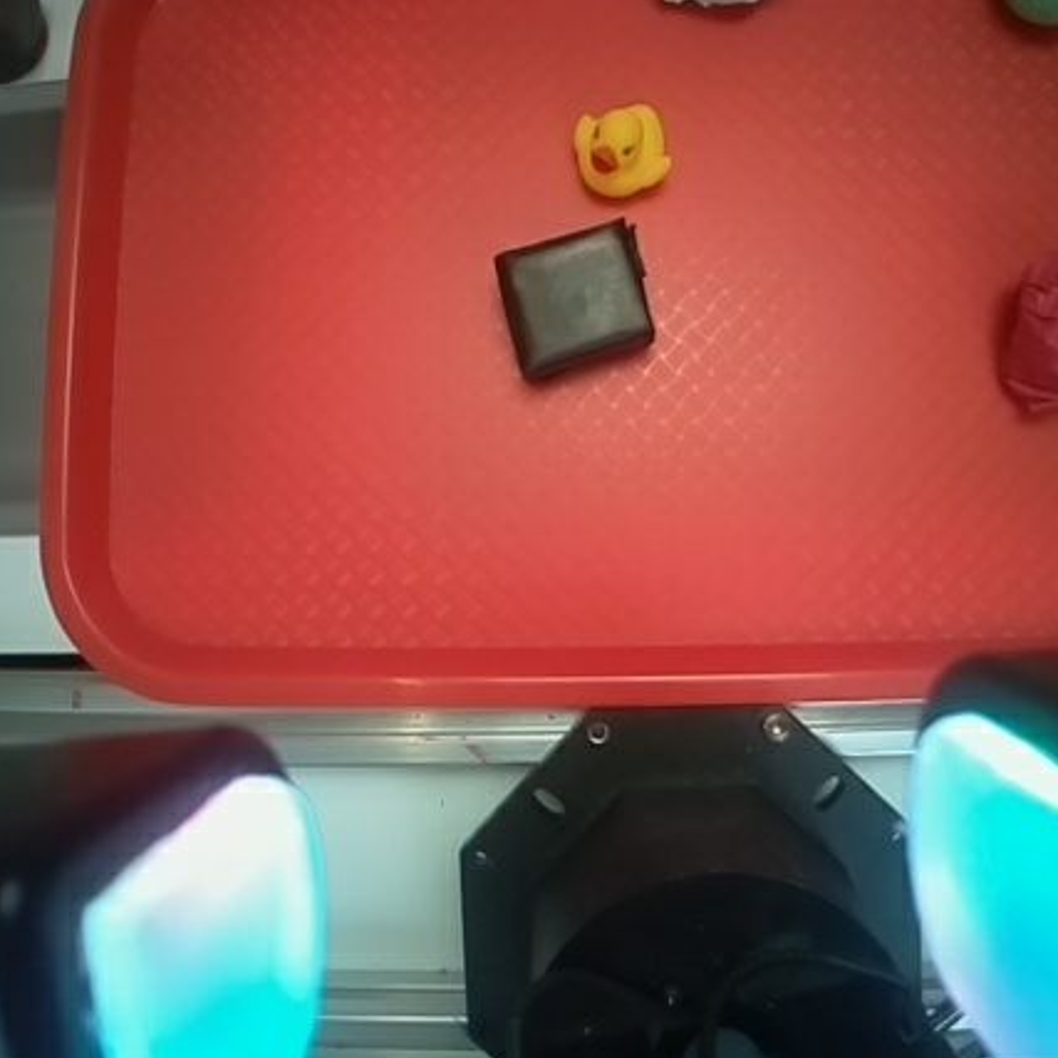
Input: To get to the duck, must the tray at (313, 499) move right or left in the picture?
Output: right
Input: Would a 0.02 m gap between the fingers be too small for the duck?
Output: Yes.
Input: Which way, up or down in the image, would the tray at (313, 499) have to slide to end up at the duck?
Output: up
